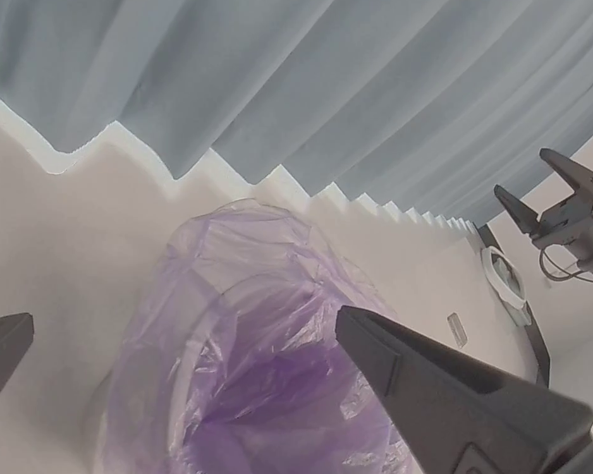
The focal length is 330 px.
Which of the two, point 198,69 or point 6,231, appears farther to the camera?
point 198,69

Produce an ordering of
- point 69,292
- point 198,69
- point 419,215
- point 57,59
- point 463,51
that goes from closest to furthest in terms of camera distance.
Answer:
1. point 57,59
2. point 69,292
3. point 198,69
4. point 463,51
5. point 419,215

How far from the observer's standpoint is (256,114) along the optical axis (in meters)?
0.548

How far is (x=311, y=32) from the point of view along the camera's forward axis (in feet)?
1.477

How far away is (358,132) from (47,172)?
0.596 metres

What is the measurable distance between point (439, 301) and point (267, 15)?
1.125 meters

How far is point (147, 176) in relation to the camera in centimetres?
51.7

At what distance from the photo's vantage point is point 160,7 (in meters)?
0.308

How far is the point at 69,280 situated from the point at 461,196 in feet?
5.004

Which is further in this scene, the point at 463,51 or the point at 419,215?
the point at 419,215

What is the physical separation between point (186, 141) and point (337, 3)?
0.321 meters

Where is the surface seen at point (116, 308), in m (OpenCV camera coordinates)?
(-0.230, 0.105, 0.394)

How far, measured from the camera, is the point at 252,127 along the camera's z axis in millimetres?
563

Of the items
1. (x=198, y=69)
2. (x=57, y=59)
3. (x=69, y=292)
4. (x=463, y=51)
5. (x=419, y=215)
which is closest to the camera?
(x=57, y=59)

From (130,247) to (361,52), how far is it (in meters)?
0.464

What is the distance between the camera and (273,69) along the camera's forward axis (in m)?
0.401

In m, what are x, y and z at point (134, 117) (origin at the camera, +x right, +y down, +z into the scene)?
(-0.259, -0.193, 0.464)

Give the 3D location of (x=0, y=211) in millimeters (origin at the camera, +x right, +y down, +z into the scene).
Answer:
(-365, -12, 301)

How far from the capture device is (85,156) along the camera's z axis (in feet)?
1.418

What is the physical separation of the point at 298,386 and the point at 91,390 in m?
0.234

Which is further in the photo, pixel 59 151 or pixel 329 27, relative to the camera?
pixel 329 27

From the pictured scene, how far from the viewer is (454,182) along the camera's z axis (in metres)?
1.259

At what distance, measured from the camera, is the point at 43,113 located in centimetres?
32.7
